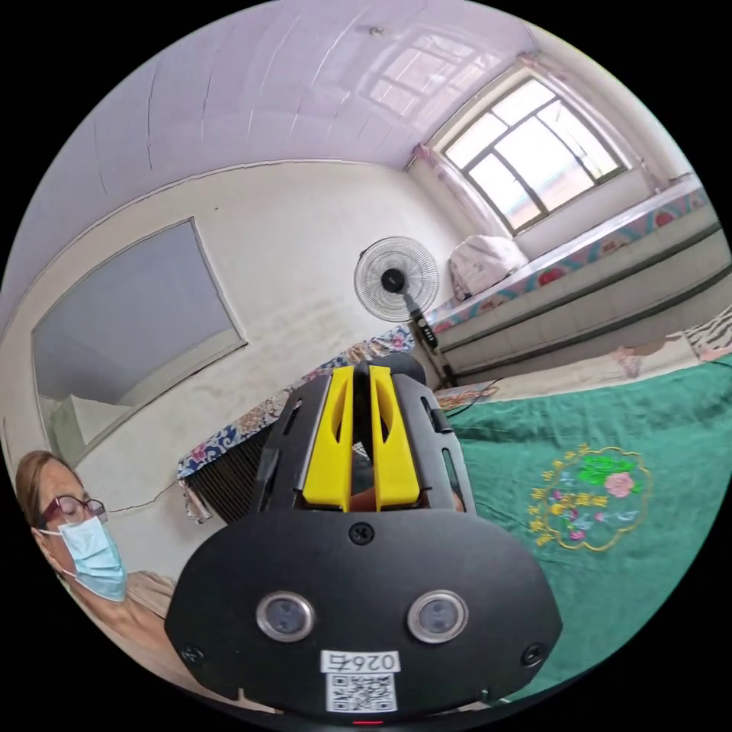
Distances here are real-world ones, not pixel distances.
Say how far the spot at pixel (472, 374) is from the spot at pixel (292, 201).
2.83 meters
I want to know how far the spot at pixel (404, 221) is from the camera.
2.74 meters
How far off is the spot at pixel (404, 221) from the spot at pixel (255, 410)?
3.16 meters
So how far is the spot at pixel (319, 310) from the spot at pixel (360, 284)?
0.53 meters
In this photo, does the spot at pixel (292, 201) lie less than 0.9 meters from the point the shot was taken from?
no
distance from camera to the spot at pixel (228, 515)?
1.16 meters
